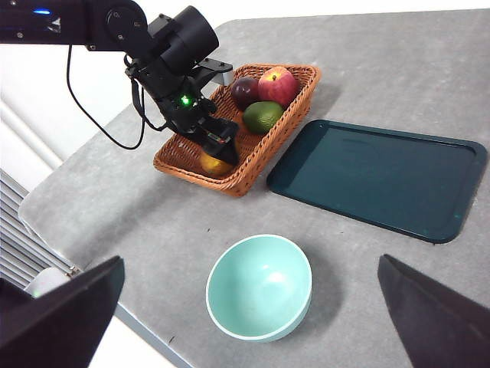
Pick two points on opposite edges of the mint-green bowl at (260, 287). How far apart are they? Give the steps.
Actual span: about 12.0 cm
Edge pixels: (258, 234), (258, 341)
Span in pixels = 341 - 234 = 107 px
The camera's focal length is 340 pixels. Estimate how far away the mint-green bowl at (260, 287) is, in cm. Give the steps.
Distance = focal length * actual span / span in pixels = 340 * 12.0 / 107 = 38.1 cm
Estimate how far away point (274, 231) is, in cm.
47.8
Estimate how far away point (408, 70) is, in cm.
60.2
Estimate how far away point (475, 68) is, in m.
0.551
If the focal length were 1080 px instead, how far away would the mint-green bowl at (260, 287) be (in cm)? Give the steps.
Distance = focal length * actual span / span in pixels = 1080 * 12.0 / 107 = 121.1 cm
